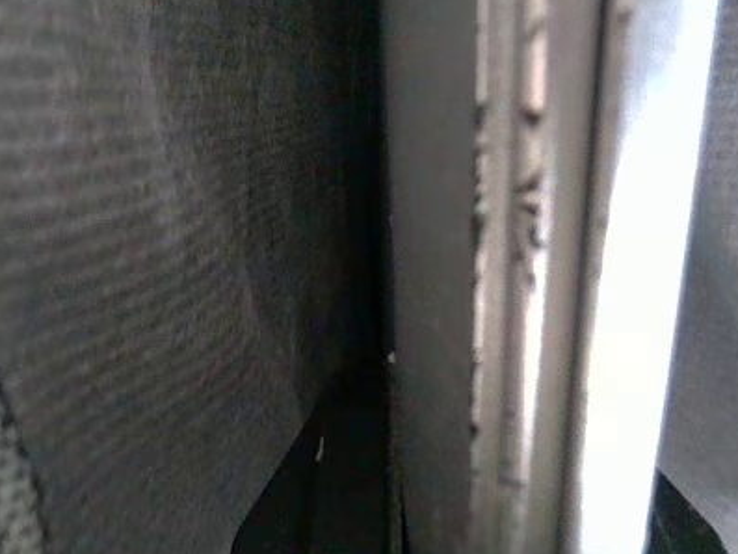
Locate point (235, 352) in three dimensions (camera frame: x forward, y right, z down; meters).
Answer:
(0.084, -0.015, 0.009)

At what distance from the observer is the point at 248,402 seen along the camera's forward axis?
8.8 cm

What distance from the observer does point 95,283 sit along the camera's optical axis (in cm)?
6.3

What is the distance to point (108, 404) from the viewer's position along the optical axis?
0.216ft

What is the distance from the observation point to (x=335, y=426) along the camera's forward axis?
7.1 cm

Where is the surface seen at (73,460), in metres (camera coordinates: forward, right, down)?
(0.063, -0.026, 0.016)

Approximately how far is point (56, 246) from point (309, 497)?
3.1 cm

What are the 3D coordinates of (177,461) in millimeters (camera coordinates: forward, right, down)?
(75, -20, 19)

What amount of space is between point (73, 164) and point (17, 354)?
0.016 m

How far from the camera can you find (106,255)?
6.3 cm

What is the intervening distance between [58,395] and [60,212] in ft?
0.050

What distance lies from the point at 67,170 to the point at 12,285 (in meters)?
0.010

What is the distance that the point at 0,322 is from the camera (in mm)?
57

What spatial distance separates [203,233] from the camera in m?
0.076

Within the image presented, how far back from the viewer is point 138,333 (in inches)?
2.67

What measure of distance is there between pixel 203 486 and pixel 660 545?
0.047 metres

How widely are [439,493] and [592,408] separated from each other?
0.015 m

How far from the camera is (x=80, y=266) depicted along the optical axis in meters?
0.061
